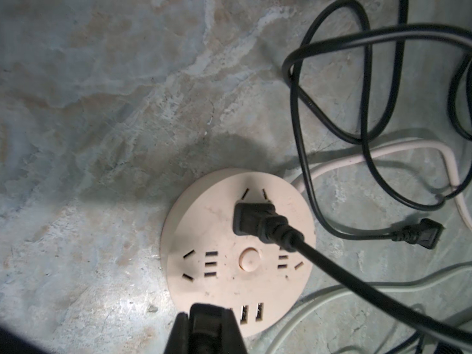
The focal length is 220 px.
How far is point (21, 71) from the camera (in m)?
0.113
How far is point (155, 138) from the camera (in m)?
0.139
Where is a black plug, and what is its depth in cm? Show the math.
Position in the image: (256, 221)
Opposite edges: (234, 212), (303, 235)
Apparent span = √((303 - 234)² + (235 - 212)²) = 73 px
Physical span ≈ 4.1 cm
Depth = focal length × physical span / apparent span = 220 × 4.1 / 73 = 12.4 cm
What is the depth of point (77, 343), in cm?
14.6
